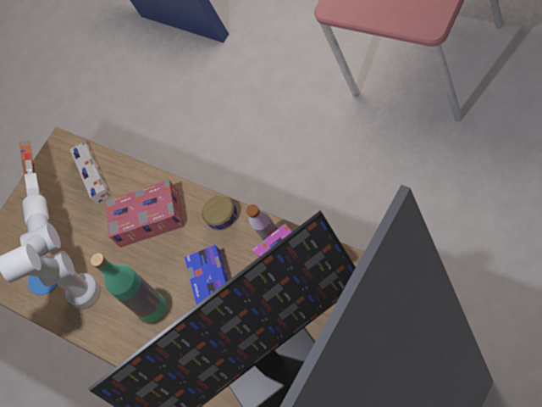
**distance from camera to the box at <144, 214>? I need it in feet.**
8.5 ft.

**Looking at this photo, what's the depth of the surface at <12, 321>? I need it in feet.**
11.7 ft.

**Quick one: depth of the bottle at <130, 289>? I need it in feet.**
7.7 ft.

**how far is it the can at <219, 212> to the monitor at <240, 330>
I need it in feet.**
1.7 ft.

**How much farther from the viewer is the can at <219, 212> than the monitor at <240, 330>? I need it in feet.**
1.4 ft.

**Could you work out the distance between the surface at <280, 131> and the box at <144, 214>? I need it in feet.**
3.6 ft.

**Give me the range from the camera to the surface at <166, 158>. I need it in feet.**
12.1 ft.

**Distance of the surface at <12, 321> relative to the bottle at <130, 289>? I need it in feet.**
4.5 ft.

